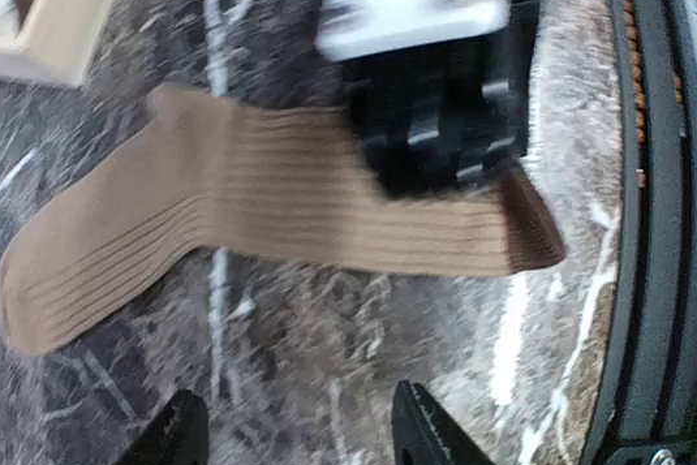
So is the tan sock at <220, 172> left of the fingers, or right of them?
Left, I think.

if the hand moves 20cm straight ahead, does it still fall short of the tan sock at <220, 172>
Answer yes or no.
no

